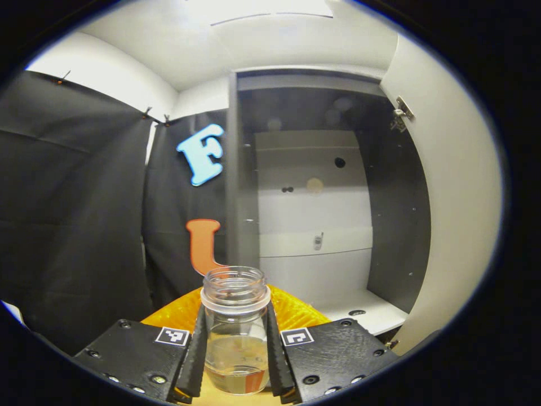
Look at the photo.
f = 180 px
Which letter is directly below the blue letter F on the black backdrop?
An orange-red letter, like a J or L
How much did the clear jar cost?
The photo can't tell
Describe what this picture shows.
A black gripper holds a clear open jar in front of an open, empty cabinet, with black cloth and colorful letters to the left.
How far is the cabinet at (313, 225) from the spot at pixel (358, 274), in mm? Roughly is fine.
245
